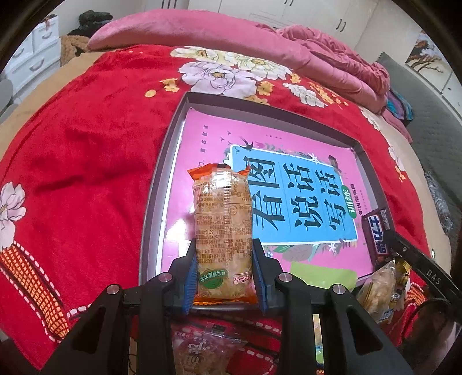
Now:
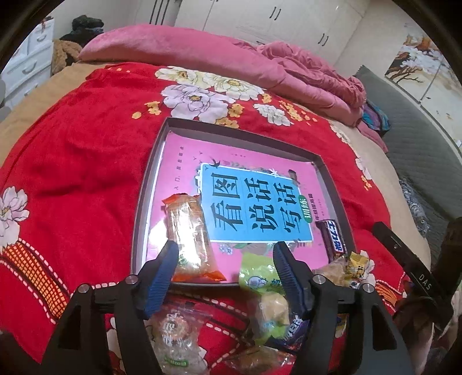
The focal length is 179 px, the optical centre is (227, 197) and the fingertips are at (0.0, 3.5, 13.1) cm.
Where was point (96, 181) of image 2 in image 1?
[100, 170]
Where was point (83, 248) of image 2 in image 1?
[83, 253]
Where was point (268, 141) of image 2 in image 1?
[305, 121]
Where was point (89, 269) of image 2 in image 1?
[88, 280]
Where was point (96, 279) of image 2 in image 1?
[97, 291]
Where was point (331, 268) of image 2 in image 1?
[382, 275]
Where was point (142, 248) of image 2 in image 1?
[155, 255]
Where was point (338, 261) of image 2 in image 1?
[389, 266]
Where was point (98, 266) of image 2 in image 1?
[99, 276]
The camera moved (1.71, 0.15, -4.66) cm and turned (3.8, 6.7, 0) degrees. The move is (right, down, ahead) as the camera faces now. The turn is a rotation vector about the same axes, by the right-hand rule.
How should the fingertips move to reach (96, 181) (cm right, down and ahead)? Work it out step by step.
Match in image 1: (100, 170)
Lens distortion: too large to triangulate
Estimated depth ≈ 18.3 cm
Right of the camera ≈ -16.7 cm
Down from the camera ≈ -2.2 cm
Offset = (right, down, depth) - fingertips = (-16.7, -2.2, 18.3) - (0.0, 3.5, 13.1) = (-16.7, -5.7, 5.2) cm
Between the fingers? no
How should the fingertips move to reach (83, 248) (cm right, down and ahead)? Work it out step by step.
Match in image 1: (83, 253)
Lens distortion: large, but it mostly cancels out here
Without the rotation = (83, 253) rotated by (-3.8, -6.7, 0) degrees = (40, 274)
Disparity in x = 40 - 83 = -43 px
Pixels from centre = 40 - 227 = -187 px
Depth = (focal length · move right - pixels from centre · move ahead) / disparity = (179 · 1.71 - (-187) · (-4.66)) / (-43) = (306.09 - 871.42) / (-43) = -565.33 / (-43) = 13.1 cm
Right of the camera ≈ -14.5 cm
Down from the camera ≈ 5.1 cm
Offset = (right, down, depth) - fingertips = (-14.5, 5.1, 13.1) - (0.0, 3.5, 13.1) = (-14.5, 1.6, 0.0) cm
Between the fingers? no
